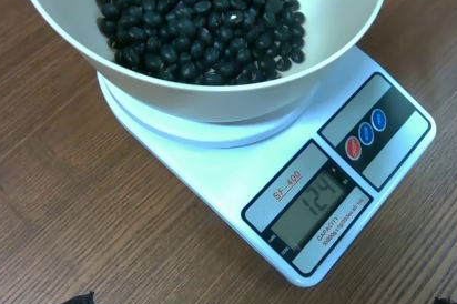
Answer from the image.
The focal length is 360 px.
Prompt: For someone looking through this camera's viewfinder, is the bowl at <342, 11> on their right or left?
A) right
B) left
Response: A

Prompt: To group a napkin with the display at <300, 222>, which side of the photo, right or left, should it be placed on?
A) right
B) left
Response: A

